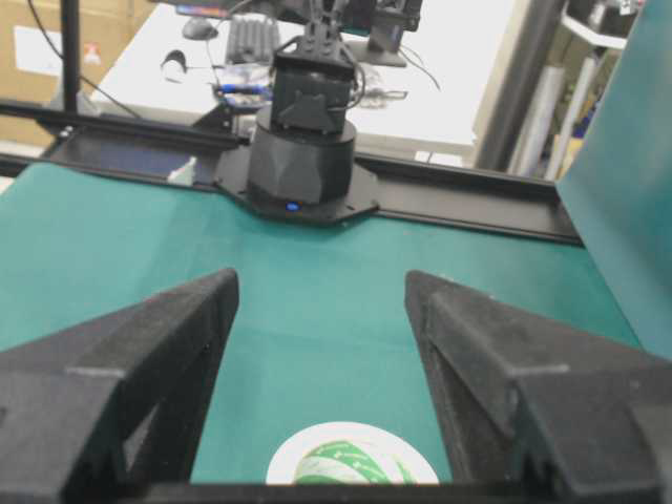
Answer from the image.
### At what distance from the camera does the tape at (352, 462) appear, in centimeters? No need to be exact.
That's 43 centimeters.

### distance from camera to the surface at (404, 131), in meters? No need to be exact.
Roughly 1.23 meters from the viewpoint.

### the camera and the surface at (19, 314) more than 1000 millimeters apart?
No

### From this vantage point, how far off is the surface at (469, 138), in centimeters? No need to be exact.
About 126 centimeters from the camera.

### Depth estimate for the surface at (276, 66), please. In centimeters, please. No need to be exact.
It's roughly 74 centimeters from the lens.

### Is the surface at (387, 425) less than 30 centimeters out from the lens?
No

